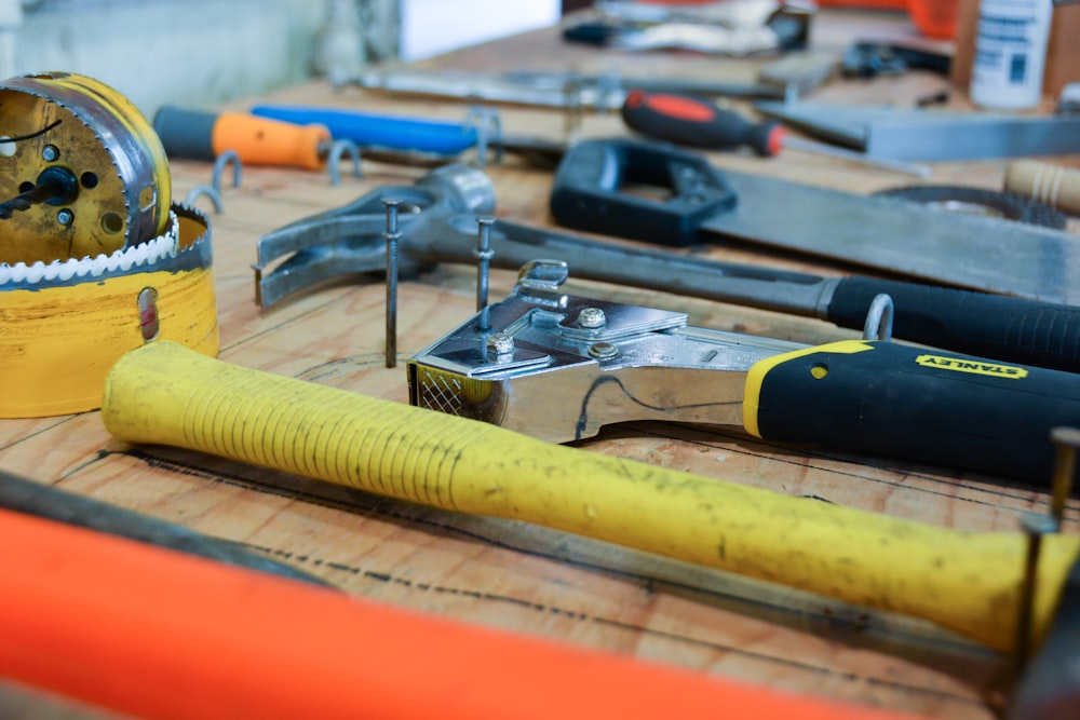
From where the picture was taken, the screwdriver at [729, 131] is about 38.4 inches away.
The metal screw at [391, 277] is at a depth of 26.6 inches.
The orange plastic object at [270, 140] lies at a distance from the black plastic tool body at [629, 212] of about 8.9 inches.
